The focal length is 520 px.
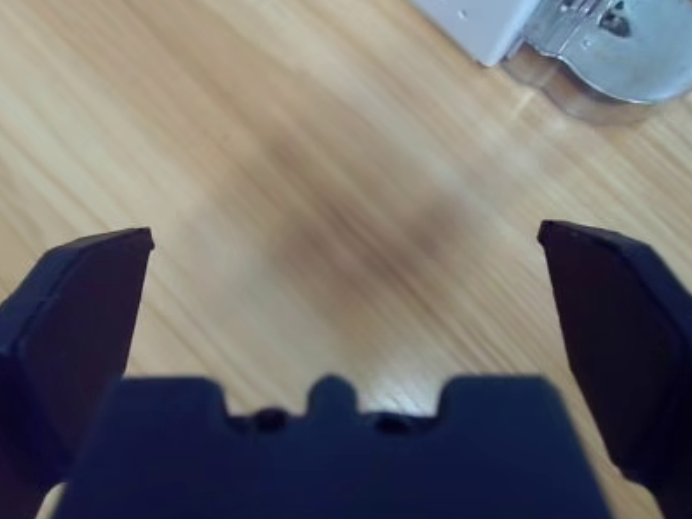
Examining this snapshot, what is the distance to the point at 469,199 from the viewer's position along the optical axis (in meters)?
0.227

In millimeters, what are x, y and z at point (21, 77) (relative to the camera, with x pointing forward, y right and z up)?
(232, -148, 83)

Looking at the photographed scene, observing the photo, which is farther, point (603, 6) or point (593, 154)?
point (593, 154)

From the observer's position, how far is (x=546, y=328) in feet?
0.726

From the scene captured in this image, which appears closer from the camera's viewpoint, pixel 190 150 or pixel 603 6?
pixel 603 6

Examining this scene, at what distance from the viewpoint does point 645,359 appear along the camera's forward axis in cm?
8.5

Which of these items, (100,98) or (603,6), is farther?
(100,98)

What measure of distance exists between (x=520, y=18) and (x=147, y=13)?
164 mm

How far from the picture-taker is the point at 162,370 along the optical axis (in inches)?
8.58

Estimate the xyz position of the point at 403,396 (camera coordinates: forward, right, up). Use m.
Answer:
(0.218, 0.024, -0.057)

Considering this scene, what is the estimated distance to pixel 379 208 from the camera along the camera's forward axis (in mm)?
226

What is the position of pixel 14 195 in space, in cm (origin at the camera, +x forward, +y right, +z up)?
(22.5, -14.7, 2.8)

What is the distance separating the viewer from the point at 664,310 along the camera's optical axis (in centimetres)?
8.2

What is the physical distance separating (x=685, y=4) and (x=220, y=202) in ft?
0.596

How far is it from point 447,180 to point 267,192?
79mm

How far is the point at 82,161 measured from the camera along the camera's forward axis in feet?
0.746

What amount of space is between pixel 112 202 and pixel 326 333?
4.37 inches

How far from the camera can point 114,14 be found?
0.773 feet

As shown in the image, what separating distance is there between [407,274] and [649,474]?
14.2 centimetres

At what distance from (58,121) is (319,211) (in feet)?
0.412

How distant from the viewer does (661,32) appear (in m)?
0.175
